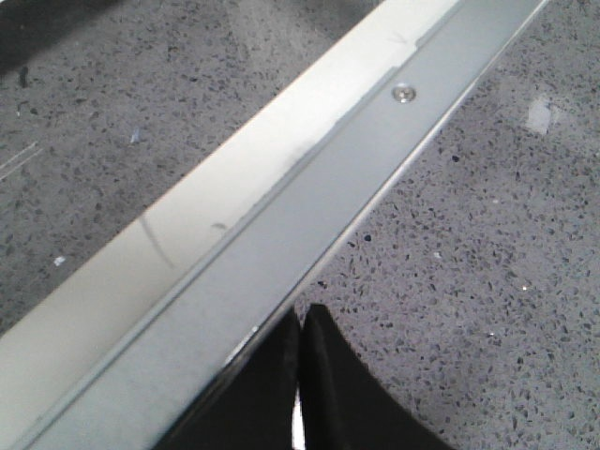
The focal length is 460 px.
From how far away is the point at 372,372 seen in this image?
0.167 meters

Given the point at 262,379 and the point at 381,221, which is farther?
the point at 381,221

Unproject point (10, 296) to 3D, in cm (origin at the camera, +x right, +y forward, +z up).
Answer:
(-9.8, 15.7, -3.0)

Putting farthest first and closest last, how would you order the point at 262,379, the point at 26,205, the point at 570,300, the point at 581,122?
the point at 581,122, the point at 570,300, the point at 26,205, the point at 262,379

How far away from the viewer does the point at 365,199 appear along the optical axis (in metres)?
0.097

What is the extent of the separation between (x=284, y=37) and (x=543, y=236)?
144 mm

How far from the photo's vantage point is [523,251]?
196 mm

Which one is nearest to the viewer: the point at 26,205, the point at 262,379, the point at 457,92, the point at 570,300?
the point at 262,379

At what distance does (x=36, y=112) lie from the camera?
18.2cm

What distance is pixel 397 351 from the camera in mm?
172

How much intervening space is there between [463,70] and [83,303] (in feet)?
0.324

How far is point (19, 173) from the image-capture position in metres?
0.173

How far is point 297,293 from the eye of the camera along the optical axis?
0.091 meters

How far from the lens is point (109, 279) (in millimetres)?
96

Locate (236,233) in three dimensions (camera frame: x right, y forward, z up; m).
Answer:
(-0.013, 0.095, -0.006)

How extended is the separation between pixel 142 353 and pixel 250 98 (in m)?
0.136

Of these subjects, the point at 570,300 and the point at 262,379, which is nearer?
the point at 262,379

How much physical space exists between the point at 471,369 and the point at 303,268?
115 mm

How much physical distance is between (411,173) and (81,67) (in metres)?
0.145

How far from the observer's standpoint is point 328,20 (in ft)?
0.718

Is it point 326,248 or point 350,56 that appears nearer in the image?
point 326,248

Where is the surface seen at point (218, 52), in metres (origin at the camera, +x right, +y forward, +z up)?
(-0.036, 0.205, 0.068)

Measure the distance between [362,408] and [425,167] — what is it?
0.148 meters
